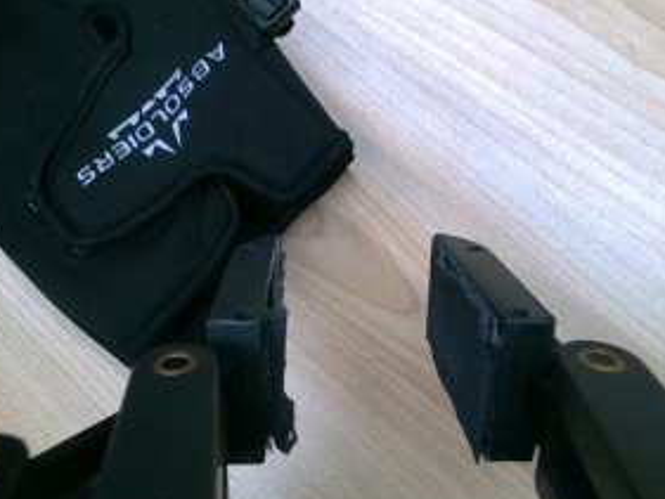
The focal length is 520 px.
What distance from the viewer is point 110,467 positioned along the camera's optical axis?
51 millimetres

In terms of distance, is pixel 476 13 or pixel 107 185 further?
pixel 476 13

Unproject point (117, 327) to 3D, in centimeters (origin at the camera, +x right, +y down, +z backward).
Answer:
(-5.5, 2.0, -13.0)

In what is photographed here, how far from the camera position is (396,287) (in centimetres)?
15.3

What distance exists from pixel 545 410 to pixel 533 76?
0.118 m

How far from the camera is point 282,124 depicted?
131mm

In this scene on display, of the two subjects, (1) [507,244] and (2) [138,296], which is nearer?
(2) [138,296]

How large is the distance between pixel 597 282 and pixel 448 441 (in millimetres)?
62

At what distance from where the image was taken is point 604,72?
0.157 m

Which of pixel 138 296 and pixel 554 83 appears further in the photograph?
pixel 554 83

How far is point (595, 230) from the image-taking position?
5.97 inches

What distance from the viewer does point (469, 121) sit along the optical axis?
0.519ft

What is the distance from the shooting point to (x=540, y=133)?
156 mm

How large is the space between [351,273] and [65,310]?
80 millimetres

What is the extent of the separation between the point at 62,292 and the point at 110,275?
0.56 inches

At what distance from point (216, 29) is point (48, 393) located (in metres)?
0.119

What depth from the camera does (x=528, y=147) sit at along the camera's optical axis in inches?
6.14

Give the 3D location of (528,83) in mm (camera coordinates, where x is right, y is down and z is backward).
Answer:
(60, -51, -158)

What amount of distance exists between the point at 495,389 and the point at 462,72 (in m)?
0.116

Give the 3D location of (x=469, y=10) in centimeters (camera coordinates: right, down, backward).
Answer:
(4.3, -7.6, -16.3)

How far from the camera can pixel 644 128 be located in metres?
0.154
